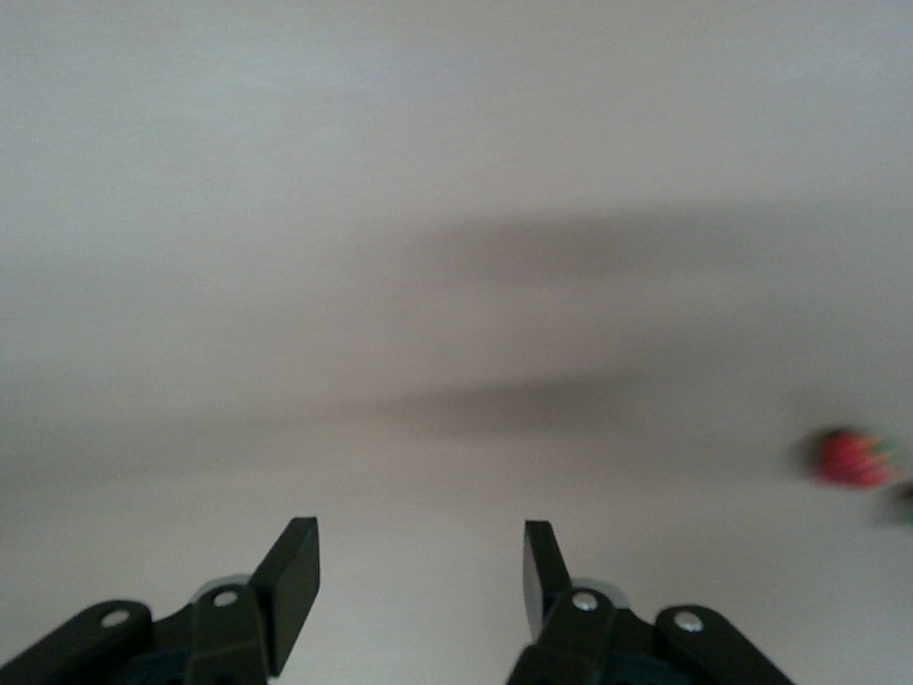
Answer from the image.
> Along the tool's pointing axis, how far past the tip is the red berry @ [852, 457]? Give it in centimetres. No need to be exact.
~14 cm.
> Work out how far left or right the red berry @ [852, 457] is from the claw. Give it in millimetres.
230 mm right.
